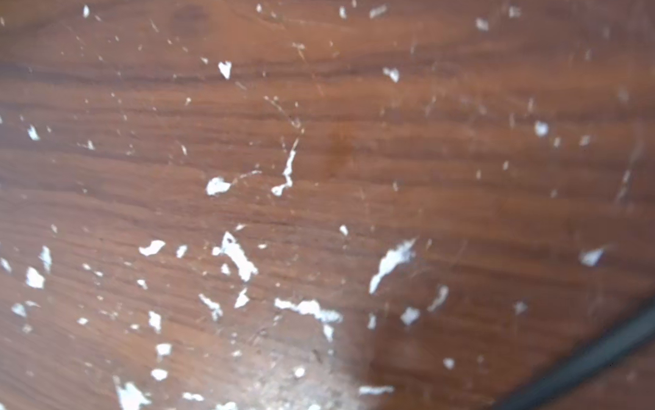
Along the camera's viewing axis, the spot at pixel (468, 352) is 4.2 in out.
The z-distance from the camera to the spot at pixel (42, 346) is 6.5 in.
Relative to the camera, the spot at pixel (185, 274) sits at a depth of 5.5 in.
